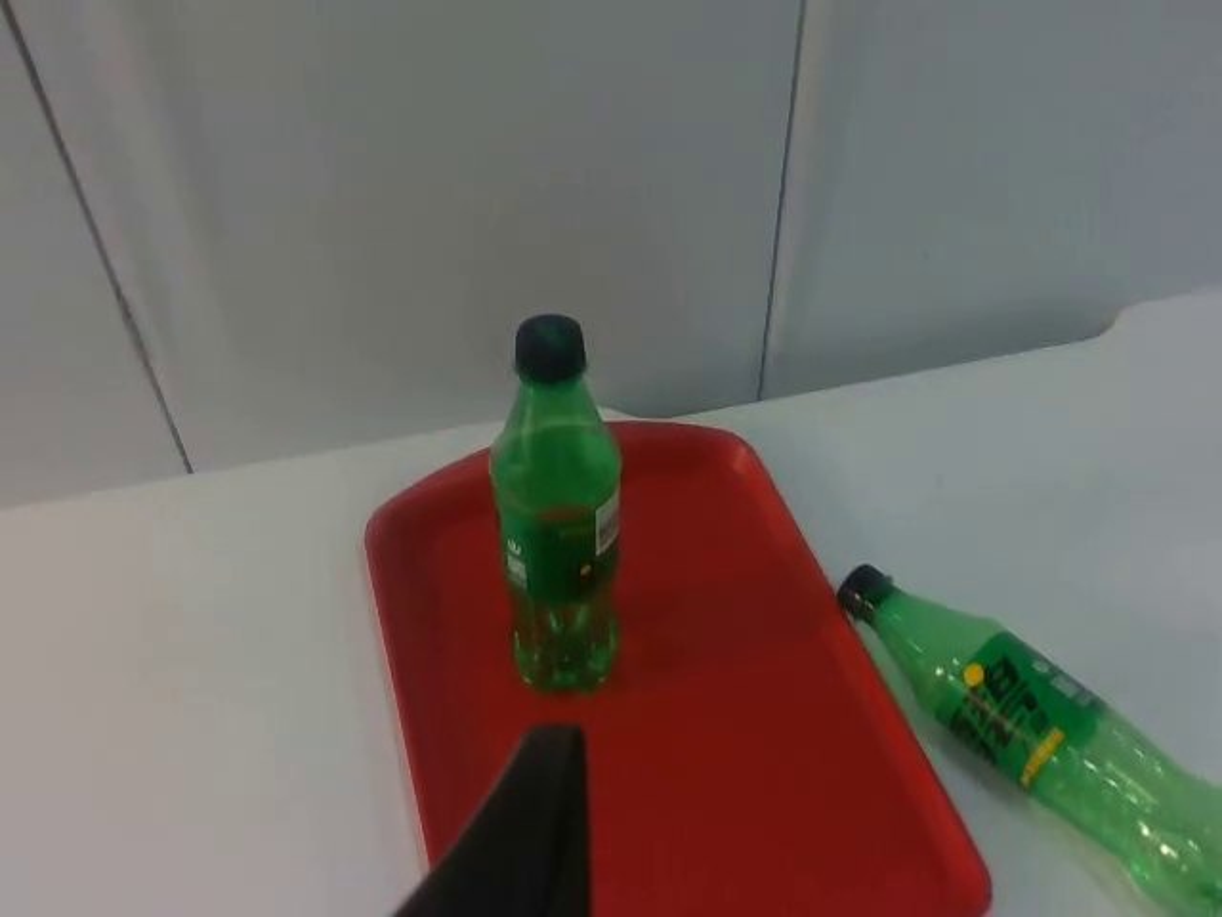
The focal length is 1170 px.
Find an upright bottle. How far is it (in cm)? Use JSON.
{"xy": [558, 516], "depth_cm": 52.5}
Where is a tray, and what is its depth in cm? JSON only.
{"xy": [764, 765], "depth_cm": 61.3}
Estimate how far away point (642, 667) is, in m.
0.656
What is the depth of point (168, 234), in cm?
63.3
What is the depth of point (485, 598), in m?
0.688
